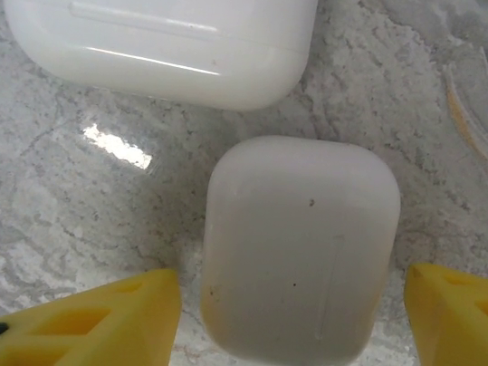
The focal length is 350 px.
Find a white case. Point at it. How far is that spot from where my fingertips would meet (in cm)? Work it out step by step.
Where the fingertips would meet: pixel (292, 282), depth ≈ 9.3 cm
White case: pixel (303, 212), depth ≈ 7.4 cm
Forward = object depth - fingertip depth = 7.4 - 9.3 = -1.9 cm
Right of the fingertips ≈ 0.2 cm
Down from the fingertips ≈ -2.2 cm
Total distance = √(forward² + right² + down²) = √((-1.9)² + 0.2² + (-2.2)²) = 2.9 cm
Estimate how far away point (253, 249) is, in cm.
7.6
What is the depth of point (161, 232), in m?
0.10
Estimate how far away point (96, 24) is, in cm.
6.4
